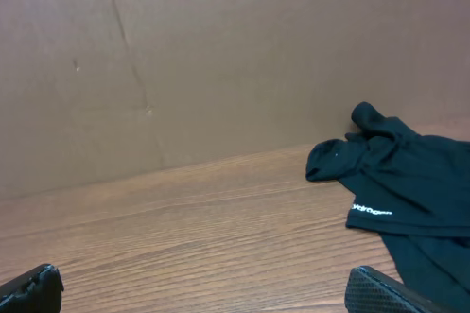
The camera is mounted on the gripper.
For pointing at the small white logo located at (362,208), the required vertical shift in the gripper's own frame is down.
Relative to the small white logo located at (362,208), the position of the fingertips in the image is lower.
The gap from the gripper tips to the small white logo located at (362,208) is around 13.9 in.
